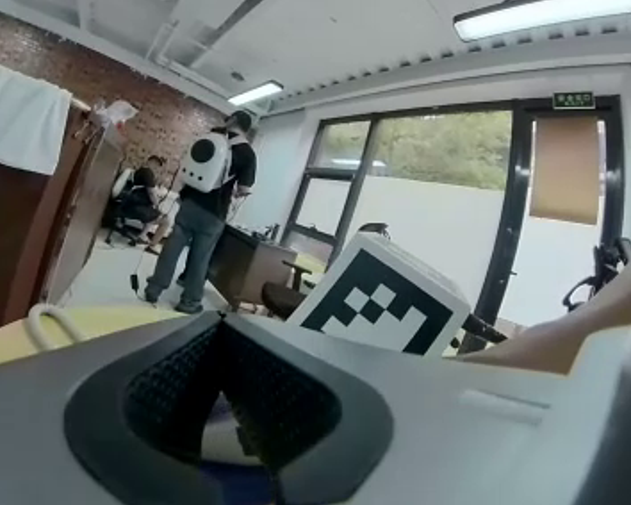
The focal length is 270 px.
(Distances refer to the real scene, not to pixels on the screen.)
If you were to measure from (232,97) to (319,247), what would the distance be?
8.129 feet

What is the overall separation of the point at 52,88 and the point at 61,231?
543mm

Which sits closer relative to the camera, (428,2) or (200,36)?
(428,2)

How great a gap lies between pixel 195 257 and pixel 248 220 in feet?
7.547

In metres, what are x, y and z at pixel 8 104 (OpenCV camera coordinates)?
(-0.698, -0.318, 0.282)

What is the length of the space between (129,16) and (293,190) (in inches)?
129.29

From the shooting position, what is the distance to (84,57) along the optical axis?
210.3cm

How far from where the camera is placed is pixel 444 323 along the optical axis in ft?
0.412

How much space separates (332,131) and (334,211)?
1192mm

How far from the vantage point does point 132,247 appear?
2.663 m

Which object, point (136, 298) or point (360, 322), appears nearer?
point (360, 322)

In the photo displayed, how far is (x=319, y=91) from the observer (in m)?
3.296

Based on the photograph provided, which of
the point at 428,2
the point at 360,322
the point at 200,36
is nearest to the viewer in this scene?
the point at 360,322

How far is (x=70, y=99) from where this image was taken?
15.35 inches

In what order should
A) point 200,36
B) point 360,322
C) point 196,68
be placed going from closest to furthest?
point 360,322
point 200,36
point 196,68

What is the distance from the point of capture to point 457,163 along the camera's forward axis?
2567 millimetres

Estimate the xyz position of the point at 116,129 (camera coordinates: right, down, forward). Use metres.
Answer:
(-0.825, -0.508, 0.838)

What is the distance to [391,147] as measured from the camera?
3.044 meters

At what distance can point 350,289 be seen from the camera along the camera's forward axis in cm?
13.1

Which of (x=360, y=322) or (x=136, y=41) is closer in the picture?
(x=360, y=322)

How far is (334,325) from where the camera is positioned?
5.08 inches

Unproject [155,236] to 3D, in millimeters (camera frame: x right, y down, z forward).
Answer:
(-1885, -126, 2851)

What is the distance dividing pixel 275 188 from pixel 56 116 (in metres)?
3.510
